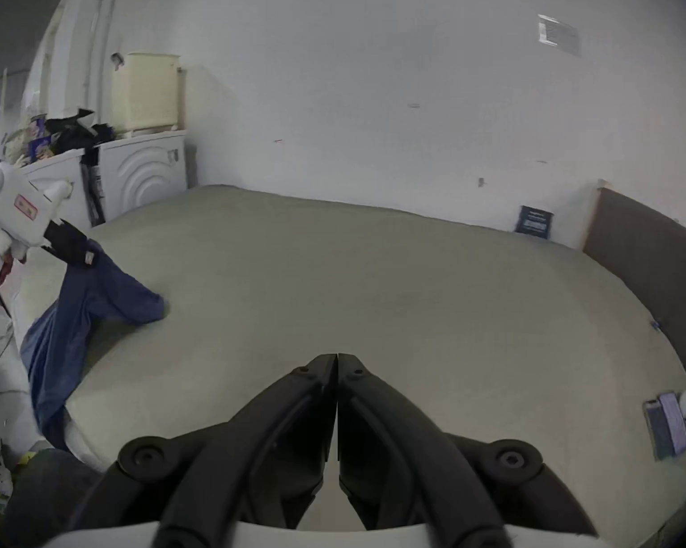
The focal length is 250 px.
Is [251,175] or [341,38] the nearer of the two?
[341,38]

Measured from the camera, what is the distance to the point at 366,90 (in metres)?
0.89

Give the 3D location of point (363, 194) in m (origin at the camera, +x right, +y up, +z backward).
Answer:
(0.097, 0.363, -1.122)

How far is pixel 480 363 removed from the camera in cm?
37.6

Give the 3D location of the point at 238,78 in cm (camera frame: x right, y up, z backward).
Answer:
(-54.9, 100.9, -97.9)

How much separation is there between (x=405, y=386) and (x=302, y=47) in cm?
132.8

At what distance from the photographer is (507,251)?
2.570 ft

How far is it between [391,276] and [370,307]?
0.445ft

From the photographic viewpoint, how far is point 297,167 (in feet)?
3.75

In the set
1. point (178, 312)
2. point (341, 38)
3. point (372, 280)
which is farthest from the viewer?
point (341, 38)

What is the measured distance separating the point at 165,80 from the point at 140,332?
1.57m

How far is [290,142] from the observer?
42.96 inches

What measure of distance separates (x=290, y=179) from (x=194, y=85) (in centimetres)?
89.5

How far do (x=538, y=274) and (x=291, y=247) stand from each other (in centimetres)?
75.9

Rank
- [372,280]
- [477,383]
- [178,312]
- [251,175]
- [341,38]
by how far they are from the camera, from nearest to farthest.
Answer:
[477,383]
[178,312]
[372,280]
[341,38]
[251,175]

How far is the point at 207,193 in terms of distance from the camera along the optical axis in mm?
1274

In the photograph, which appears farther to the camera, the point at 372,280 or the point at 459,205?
the point at 459,205

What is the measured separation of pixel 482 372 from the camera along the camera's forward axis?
14.19 inches

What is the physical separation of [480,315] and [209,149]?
152.9cm

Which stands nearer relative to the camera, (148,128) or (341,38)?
(341,38)

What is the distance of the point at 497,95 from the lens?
2.453ft

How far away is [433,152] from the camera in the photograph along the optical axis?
949 millimetres

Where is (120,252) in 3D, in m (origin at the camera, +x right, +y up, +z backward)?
(-0.719, 0.048, -0.612)
